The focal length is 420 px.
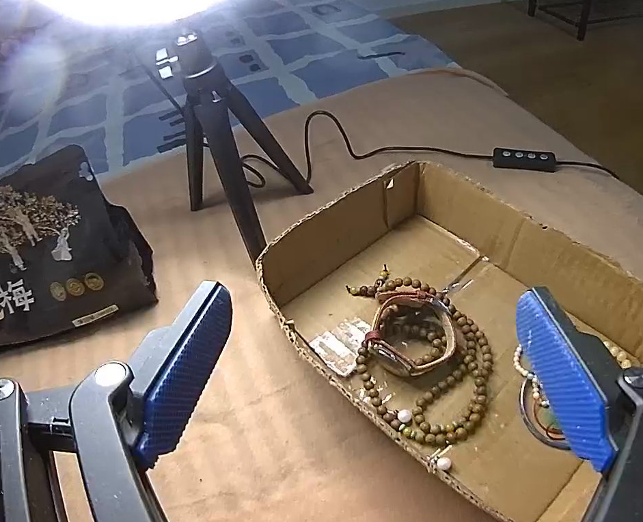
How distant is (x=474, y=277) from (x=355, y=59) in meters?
0.467

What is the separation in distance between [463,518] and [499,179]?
317mm

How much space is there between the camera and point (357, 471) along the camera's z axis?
244 mm

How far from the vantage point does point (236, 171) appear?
31.0 centimetres

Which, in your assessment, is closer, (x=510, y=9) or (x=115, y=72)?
(x=115, y=72)

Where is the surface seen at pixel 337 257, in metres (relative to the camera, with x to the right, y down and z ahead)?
(0.013, -0.003, 0.337)

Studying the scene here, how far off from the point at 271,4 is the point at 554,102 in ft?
2.840

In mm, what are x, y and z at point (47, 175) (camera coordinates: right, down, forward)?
(-200, -50, 254)

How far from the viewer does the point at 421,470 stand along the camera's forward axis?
0.780ft

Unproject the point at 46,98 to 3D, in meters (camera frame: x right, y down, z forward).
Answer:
(-0.589, -0.298, 0.698)

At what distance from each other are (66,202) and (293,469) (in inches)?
9.50

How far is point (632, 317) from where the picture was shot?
0.235 meters

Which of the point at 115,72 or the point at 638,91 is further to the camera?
the point at 638,91

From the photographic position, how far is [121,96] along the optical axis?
2.111 feet

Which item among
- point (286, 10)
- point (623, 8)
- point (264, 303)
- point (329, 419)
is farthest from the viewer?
point (623, 8)

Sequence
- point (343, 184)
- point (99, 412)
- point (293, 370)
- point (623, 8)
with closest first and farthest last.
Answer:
point (99, 412)
point (293, 370)
point (343, 184)
point (623, 8)

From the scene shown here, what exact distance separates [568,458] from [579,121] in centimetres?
107.8

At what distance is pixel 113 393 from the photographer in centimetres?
7.8

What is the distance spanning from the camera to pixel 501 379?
0.260 m

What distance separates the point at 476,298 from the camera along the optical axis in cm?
30.6

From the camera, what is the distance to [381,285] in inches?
12.20

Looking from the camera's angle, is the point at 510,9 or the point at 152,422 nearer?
the point at 152,422

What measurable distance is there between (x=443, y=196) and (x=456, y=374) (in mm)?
148
